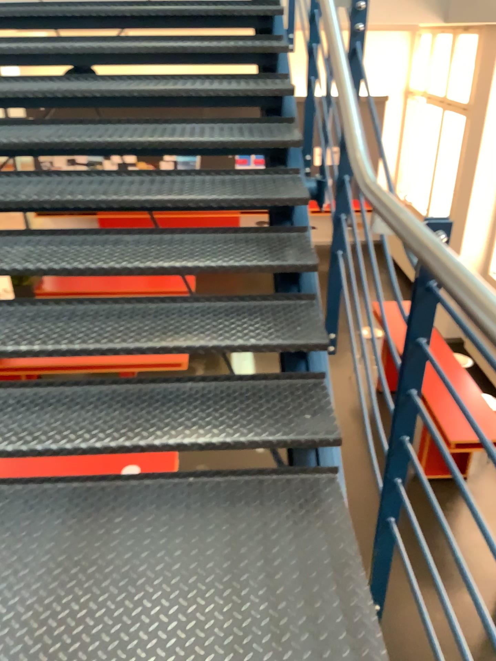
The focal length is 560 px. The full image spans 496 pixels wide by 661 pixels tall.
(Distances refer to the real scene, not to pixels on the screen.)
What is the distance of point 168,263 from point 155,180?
19.7 inches

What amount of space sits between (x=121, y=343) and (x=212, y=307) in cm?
39

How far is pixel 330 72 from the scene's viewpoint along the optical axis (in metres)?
1.38

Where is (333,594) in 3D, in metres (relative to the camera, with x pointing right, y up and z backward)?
(0.22, -0.69, -1.43)

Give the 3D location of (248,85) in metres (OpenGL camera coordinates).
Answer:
(0.01, 1.20, -2.80)

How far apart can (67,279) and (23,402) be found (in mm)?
504

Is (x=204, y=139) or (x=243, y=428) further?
(x=204, y=139)

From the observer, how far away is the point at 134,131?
2564 millimetres

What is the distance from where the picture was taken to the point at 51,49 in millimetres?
2824

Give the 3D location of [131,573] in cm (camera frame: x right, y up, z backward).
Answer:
(-31, -66, -148)

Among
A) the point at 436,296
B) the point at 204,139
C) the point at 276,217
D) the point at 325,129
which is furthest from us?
the point at 204,139

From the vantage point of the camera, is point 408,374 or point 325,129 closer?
point 408,374

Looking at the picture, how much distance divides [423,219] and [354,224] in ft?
2.26

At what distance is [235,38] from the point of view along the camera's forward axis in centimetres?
303

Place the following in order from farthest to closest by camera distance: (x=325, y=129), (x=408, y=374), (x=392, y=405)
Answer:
(x=325, y=129) > (x=392, y=405) > (x=408, y=374)

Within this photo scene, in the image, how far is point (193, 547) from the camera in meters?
1.56

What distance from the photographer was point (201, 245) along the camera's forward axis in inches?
85.2

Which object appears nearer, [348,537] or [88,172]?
[348,537]

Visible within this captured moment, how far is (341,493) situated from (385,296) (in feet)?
2.24

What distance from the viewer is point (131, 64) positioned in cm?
288

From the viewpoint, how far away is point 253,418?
1.82m

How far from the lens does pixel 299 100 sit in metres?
2.56

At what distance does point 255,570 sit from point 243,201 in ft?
4.57
